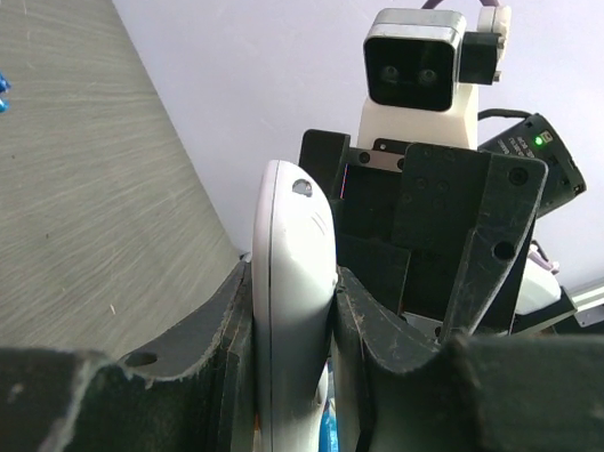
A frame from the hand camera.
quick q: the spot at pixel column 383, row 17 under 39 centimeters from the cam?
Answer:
yes
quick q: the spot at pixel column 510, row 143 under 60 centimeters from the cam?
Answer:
yes
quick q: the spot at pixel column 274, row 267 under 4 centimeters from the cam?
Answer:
no
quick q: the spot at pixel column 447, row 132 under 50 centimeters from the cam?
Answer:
yes
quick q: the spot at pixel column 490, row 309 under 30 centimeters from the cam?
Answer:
yes
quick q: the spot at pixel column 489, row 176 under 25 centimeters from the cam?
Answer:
yes
